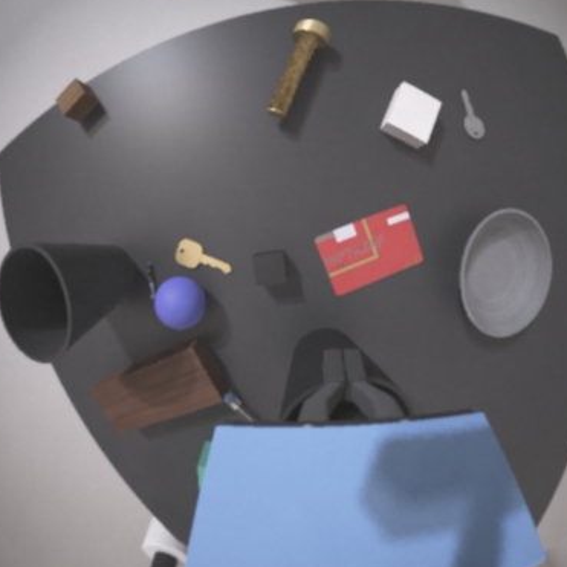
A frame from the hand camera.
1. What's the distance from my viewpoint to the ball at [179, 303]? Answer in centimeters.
22 centimeters.
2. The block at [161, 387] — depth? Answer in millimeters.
241 millimeters.
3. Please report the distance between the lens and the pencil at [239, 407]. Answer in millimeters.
266 millimeters.
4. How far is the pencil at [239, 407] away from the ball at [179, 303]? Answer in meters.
0.12 meters.
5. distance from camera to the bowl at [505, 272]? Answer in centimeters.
24 centimeters.
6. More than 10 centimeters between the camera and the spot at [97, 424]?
Yes.
